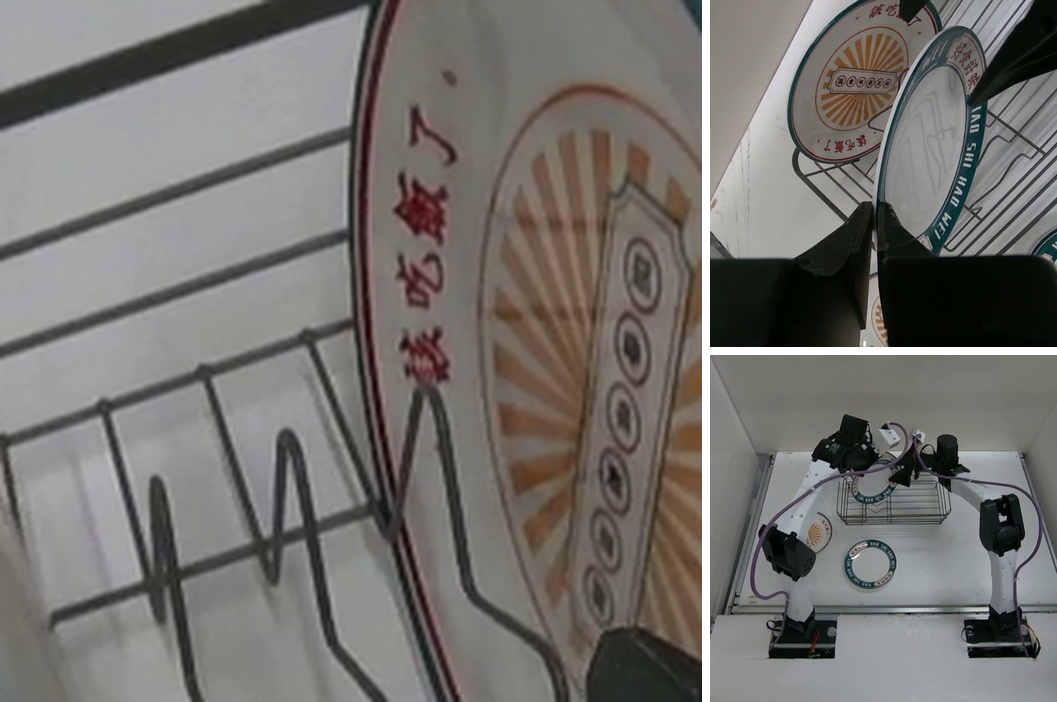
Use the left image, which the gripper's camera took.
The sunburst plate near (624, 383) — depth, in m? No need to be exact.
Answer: 0.24 m
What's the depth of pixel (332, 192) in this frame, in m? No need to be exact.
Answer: 0.44 m
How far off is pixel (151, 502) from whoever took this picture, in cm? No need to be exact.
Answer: 37 cm
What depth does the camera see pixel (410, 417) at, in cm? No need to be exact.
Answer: 32 cm
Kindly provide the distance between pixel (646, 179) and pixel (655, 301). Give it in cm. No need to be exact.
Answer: 2 cm
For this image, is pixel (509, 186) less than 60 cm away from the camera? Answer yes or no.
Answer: yes
